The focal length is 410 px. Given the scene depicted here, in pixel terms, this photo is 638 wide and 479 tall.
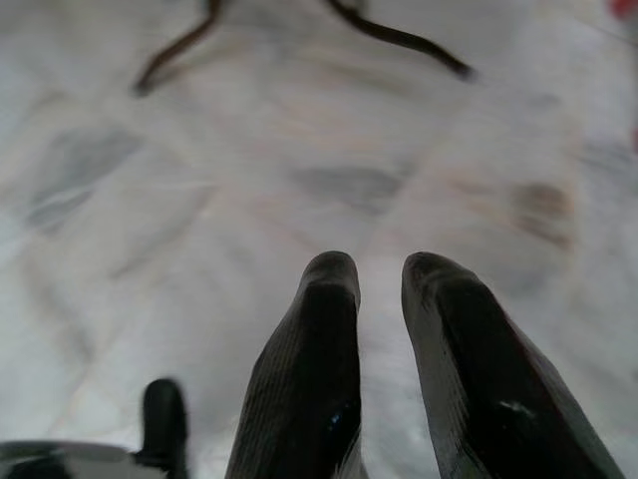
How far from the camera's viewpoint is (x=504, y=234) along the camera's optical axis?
2.381 feet

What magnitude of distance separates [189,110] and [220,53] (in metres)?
0.14

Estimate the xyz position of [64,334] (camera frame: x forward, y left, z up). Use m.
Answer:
(0.709, 0.455, -0.175)

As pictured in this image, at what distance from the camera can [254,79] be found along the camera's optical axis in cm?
81.4

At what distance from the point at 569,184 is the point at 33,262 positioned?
3.342 ft

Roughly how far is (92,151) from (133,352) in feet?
1.36

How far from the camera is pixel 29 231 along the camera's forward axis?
0.78 meters

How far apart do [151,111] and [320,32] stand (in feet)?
1.25

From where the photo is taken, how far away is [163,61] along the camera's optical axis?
2.390 ft

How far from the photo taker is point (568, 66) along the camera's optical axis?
773 millimetres

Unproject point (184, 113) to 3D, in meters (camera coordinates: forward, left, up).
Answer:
(0.810, 0.275, 0.247)

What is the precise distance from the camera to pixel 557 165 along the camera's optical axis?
2.443 feet

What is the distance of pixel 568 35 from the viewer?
78.4cm

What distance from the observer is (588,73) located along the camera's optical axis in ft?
2.52

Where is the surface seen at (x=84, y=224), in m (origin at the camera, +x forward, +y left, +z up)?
(0.778, 0.460, 0.023)

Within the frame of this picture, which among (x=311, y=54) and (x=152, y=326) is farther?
(x=311, y=54)

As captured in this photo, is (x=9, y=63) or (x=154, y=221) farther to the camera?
(x=9, y=63)

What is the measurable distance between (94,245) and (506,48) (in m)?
0.89

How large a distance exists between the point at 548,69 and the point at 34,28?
1.09m

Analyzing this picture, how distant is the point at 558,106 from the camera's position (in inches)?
29.98
